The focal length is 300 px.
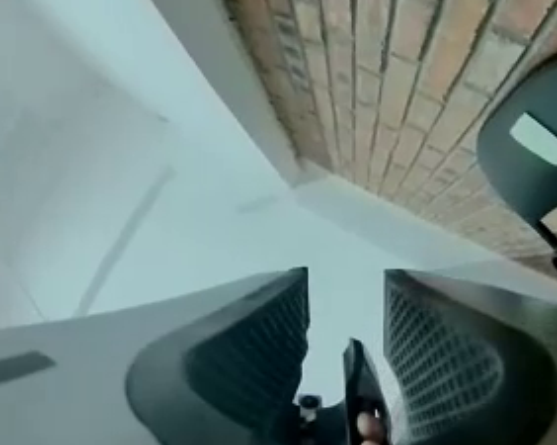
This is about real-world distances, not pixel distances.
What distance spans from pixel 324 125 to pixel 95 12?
2.180 ft

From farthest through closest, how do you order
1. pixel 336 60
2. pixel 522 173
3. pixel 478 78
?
pixel 336 60 → pixel 522 173 → pixel 478 78

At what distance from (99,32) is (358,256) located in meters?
1.217

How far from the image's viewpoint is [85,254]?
169.6 centimetres

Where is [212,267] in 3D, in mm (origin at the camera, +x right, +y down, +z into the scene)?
(-311, 218, 1480)

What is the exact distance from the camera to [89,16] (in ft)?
2.080

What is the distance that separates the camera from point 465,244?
1098 millimetres

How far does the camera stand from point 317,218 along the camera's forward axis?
1.305 meters

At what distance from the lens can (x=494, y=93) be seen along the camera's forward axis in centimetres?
30.9

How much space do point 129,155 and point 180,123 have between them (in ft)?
1.593

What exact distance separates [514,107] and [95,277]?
196.1 centimetres

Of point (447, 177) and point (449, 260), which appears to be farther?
point (449, 260)

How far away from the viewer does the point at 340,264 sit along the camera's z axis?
126.7 cm

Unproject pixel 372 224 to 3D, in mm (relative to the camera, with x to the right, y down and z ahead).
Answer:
(384, 19, 1221)

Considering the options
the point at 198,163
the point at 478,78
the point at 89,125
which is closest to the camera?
the point at 478,78

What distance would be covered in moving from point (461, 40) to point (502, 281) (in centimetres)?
114.1

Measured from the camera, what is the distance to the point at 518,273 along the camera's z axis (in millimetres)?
1020

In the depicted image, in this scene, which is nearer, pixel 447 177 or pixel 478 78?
pixel 478 78

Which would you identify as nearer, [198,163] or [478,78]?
[478,78]

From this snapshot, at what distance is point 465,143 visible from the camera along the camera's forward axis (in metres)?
0.465

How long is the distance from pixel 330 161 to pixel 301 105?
1.261 ft

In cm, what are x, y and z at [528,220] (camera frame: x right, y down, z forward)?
(45.6, 2.7, 45.1)

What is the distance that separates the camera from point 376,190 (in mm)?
1138
